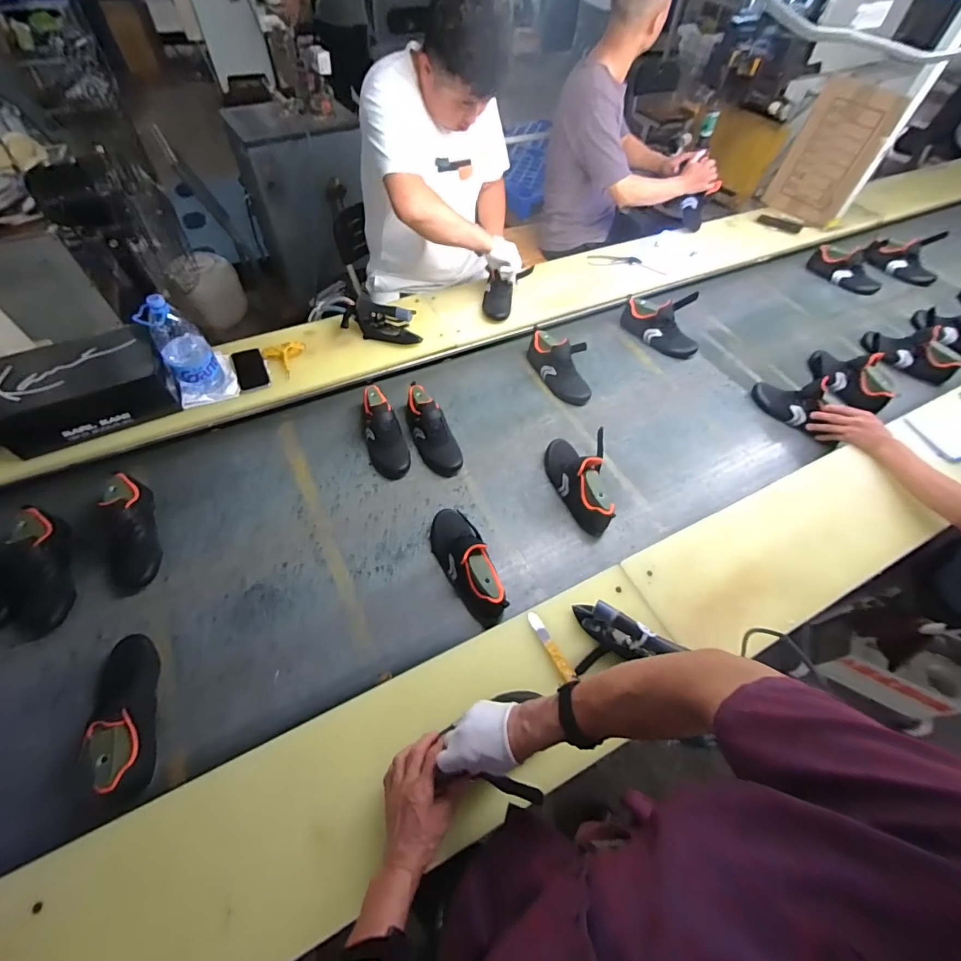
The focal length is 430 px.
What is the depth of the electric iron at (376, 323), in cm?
121.9
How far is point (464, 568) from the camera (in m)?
0.851
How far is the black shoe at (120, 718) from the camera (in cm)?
71.4
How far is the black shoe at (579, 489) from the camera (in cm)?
101.7
